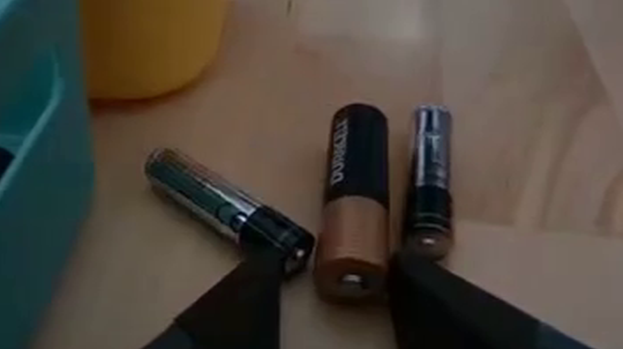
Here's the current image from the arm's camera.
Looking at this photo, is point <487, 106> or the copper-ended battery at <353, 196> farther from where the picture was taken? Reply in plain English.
Of point <487, 106> and the copper-ended battery at <353, 196>, the more remote from the camera is point <487, 106>.
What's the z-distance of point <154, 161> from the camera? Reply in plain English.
Point <154, 161> is at a depth of 0.133 meters.
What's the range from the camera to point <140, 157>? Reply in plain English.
From the lens, point <140, 157> is about 0.145 meters away.
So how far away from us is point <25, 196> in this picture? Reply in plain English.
Point <25, 196> has a depth from the camera of 0.086 meters.
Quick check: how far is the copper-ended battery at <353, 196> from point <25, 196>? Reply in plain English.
The estimated distance from point <25, 196> to the copper-ended battery at <353, 196> is 0.061 meters.
